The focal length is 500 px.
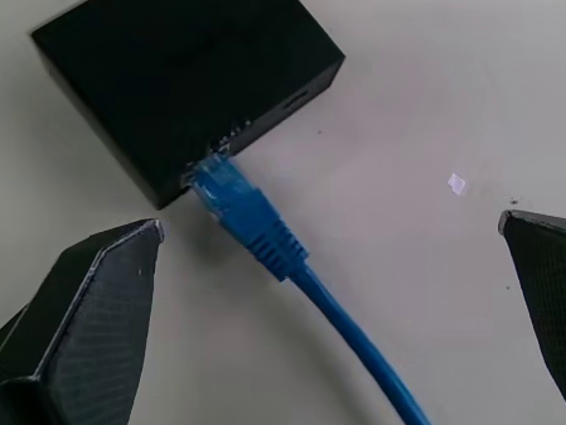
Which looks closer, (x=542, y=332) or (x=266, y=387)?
(x=542, y=332)

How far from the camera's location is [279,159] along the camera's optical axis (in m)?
0.144

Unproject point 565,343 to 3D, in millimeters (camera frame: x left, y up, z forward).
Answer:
(-47, -22, 81)

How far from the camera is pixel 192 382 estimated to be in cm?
12.1

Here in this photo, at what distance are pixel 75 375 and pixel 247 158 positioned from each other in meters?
0.088

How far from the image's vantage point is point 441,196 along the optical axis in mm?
147

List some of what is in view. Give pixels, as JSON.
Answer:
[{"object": "blue Ethernet cable", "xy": [367, 357]}]

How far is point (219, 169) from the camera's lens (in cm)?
12.1

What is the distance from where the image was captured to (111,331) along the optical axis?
7.4cm

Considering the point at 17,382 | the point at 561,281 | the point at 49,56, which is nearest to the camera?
the point at 17,382

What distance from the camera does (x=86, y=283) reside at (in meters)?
0.070

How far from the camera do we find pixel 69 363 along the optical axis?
63mm

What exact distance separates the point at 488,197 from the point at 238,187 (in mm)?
79

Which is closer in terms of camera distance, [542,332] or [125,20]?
[542,332]

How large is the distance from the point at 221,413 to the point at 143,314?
0.047 meters

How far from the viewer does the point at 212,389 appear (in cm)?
12.2

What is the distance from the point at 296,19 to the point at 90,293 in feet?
0.310

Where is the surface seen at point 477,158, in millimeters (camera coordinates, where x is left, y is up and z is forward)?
(-60, 17, 154)
